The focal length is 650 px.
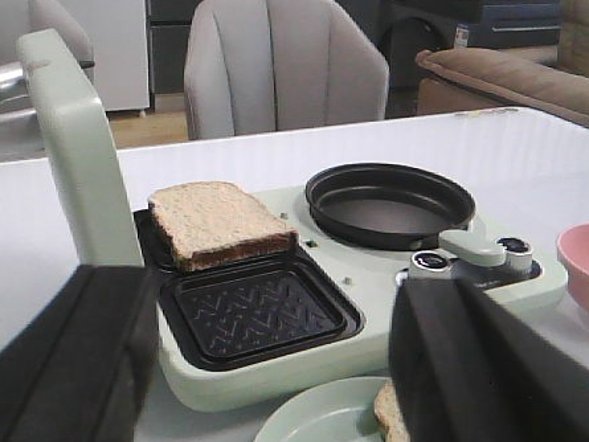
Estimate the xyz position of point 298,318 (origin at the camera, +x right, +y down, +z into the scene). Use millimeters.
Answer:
(3, 72, 496)

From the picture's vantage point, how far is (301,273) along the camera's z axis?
54.7 cm

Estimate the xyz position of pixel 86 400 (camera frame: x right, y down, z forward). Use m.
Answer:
(-0.025, 0.022, 0.082)

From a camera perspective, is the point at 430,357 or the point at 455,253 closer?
the point at 430,357

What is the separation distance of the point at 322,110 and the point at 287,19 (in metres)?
0.226

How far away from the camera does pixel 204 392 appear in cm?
43.3

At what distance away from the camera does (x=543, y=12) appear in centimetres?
211.1

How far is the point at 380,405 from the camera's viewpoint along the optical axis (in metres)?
0.466

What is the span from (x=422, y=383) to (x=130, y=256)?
11.39 inches

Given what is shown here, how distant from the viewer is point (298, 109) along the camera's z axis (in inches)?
59.42

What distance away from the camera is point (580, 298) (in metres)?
0.584

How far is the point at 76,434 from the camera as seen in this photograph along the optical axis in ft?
0.251

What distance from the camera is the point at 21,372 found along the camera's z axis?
8.3 centimetres

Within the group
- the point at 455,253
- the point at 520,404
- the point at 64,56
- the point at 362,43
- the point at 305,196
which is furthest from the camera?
the point at 362,43

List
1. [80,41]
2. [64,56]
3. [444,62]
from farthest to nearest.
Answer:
[444,62], [80,41], [64,56]

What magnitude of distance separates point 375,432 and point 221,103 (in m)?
1.034

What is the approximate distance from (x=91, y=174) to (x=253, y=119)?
116.6 cm

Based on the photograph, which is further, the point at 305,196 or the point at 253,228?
the point at 305,196

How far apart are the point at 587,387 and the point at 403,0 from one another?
2461mm

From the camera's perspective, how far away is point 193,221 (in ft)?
1.904

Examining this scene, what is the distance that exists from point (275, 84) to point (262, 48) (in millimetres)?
88

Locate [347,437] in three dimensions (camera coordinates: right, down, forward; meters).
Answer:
(0.036, 0.147, 0.462)

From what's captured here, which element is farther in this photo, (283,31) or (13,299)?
(283,31)
